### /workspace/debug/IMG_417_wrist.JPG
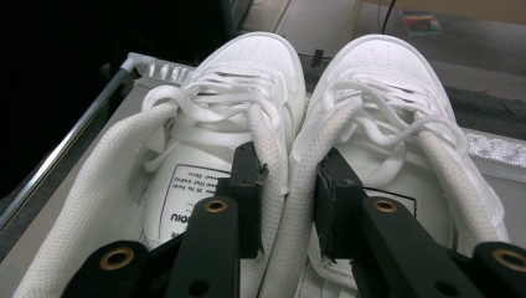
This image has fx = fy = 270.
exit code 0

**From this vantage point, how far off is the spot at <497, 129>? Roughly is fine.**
42 inches

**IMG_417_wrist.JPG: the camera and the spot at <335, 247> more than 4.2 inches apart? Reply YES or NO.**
NO

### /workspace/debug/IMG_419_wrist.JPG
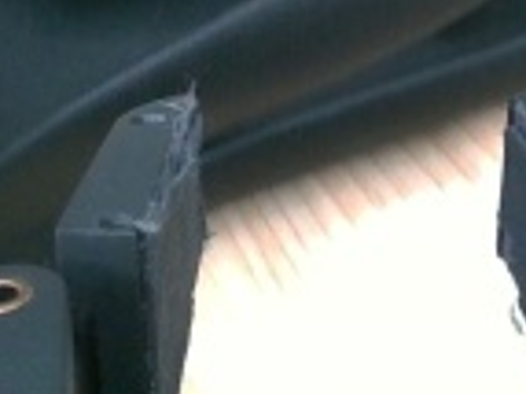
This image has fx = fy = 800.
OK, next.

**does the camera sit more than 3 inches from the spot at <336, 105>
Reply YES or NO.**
YES

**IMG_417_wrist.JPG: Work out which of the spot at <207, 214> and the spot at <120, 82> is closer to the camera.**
The spot at <207, 214>

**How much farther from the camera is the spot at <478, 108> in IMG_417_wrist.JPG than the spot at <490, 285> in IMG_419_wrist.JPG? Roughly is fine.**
38 inches

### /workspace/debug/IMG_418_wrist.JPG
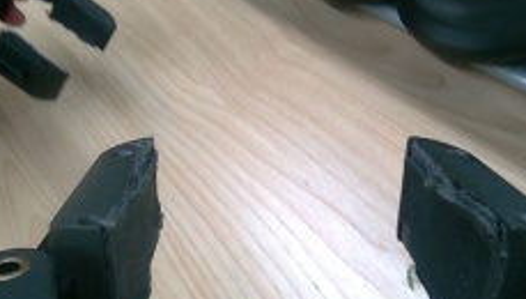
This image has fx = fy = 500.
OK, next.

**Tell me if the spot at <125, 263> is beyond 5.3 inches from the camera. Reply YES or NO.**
NO

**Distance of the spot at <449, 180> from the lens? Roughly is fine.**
3 inches

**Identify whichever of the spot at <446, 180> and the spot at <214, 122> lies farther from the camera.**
The spot at <214, 122>

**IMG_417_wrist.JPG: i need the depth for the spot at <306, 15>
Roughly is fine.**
64 inches

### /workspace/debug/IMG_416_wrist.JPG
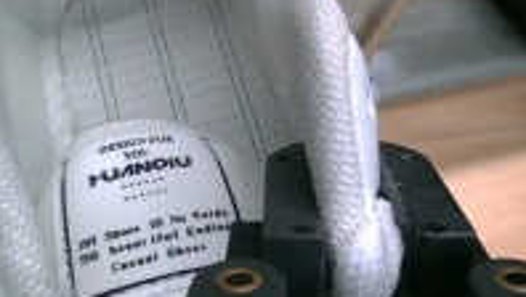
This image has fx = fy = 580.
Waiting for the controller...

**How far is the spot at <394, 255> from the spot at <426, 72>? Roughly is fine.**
7 inches

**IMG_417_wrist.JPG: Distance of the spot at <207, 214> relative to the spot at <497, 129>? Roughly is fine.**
54 inches

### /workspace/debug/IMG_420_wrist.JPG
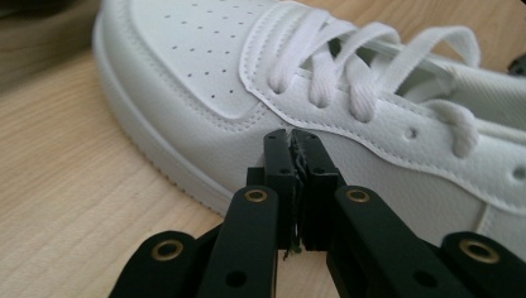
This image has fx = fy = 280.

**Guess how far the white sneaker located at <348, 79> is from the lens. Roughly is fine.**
4 inches

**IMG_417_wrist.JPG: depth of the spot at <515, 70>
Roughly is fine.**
48 inches

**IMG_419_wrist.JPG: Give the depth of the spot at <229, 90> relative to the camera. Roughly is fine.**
6 inches

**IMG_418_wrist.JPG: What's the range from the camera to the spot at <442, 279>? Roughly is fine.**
3 inches

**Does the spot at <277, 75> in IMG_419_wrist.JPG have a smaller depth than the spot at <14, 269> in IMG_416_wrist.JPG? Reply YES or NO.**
NO

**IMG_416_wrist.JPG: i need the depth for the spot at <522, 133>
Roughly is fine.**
10 inches

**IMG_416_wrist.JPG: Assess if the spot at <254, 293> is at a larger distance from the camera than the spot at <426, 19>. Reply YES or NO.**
NO

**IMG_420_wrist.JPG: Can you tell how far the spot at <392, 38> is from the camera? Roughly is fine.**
5 inches

